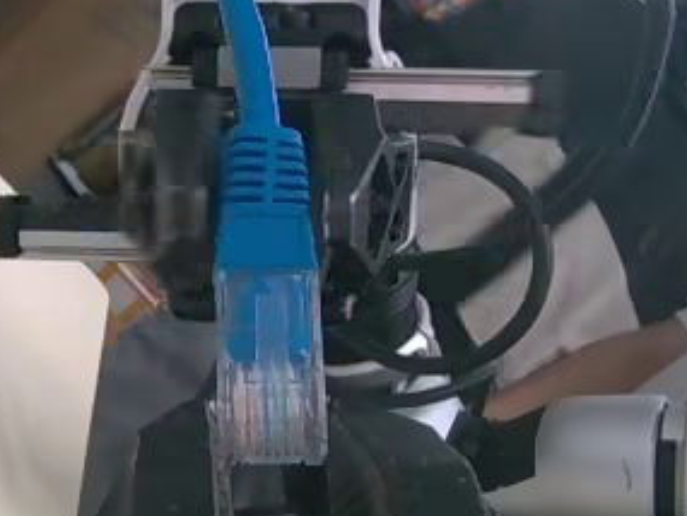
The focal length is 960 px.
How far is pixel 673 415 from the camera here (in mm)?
337

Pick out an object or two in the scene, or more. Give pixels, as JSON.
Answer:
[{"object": "clear plug", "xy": [268, 394]}]

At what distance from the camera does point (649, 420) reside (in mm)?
339

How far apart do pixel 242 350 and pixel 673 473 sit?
26.4cm

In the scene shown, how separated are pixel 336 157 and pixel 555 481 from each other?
0.686ft

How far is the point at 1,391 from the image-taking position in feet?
1.438

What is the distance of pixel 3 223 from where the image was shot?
18.3 cm

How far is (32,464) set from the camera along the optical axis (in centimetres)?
42.2

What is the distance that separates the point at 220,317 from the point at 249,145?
0.98 inches

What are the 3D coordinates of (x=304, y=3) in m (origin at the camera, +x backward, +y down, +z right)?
(-0.193, -0.050, -0.008)

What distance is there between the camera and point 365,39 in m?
0.186

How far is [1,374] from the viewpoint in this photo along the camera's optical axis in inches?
17.75

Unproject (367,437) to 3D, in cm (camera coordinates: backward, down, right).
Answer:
(-8.6, 1.6, 0.2)

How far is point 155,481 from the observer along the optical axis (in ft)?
0.247
